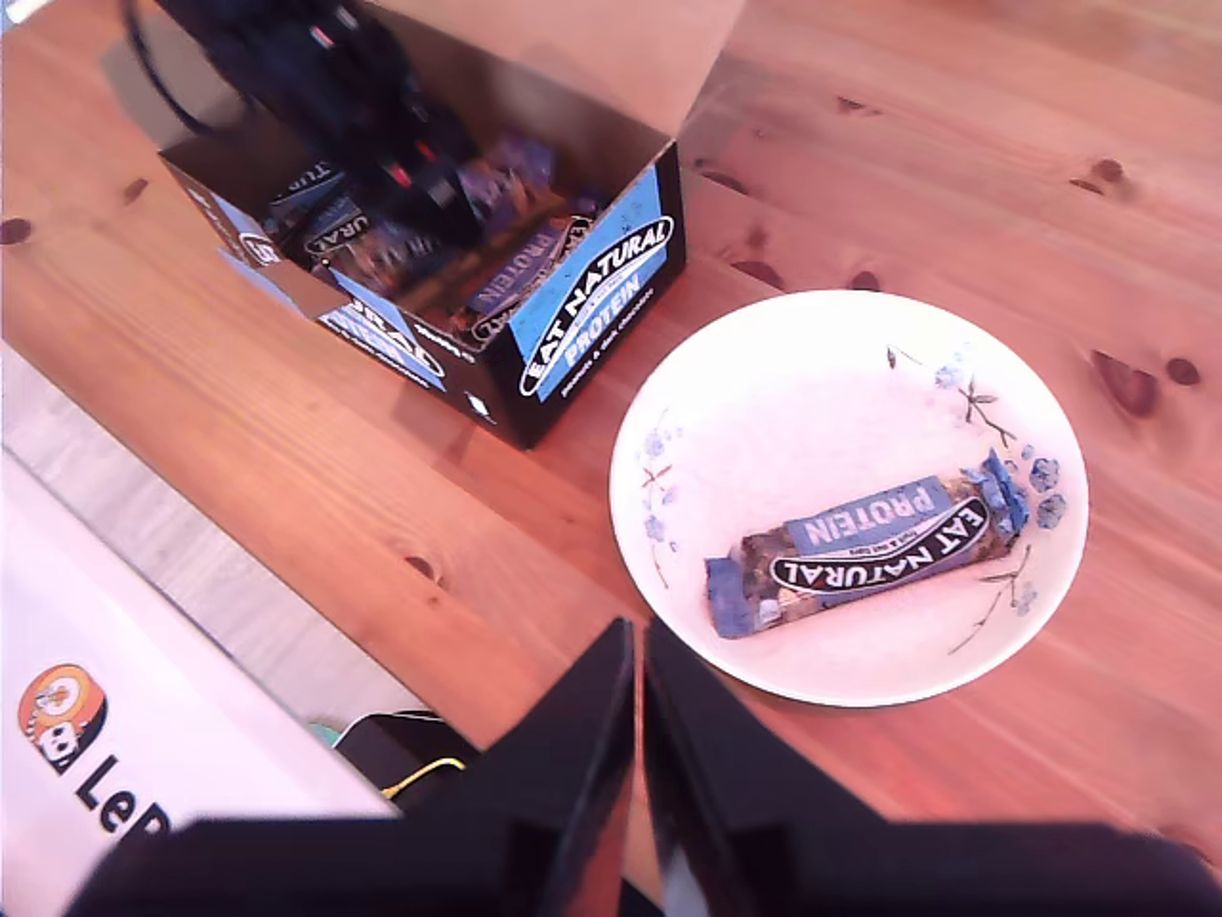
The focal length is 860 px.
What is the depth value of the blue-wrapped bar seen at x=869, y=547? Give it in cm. 35.5 centimetres
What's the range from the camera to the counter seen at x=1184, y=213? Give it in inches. 17.6 inches
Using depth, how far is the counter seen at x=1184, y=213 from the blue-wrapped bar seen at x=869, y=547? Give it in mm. 266 millimetres
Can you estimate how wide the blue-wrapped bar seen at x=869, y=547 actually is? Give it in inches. 1.5 inches
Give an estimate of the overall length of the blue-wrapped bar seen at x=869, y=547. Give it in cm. 13.5 centimetres
